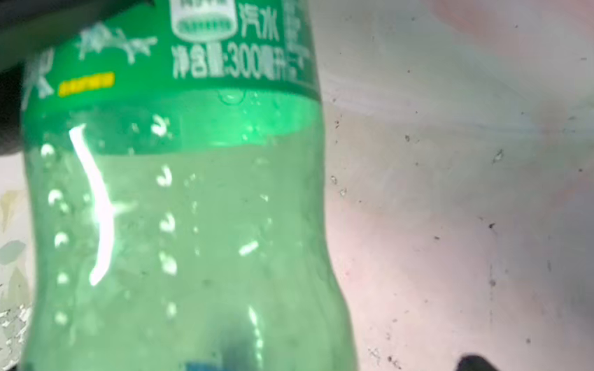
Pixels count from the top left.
Camera distance of the point at (x=553, y=276)? Reply in plain English. The point at (x=553, y=276) lies at roughly 25.1 cm from the camera.
quick check: the point at (x=59, y=314) or the point at (x=411, y=83) closer to cam? Reply in plain English. Of the point at (x=59, y=314) and the point at (x=411, y=83), nearest the camera position is the point at (x=59, y=314).
camera to the point at (x=517, y=1) distance pls
Reply in plain English. From the viewpoint of this photo, the point at (x=517, y=1) is 29.7 cm away.
The point at (x=64, y=347) — depth? Reply in plain English. From where the picture was taken, the point at (x=64, y=347) is about 7.7 cm away.
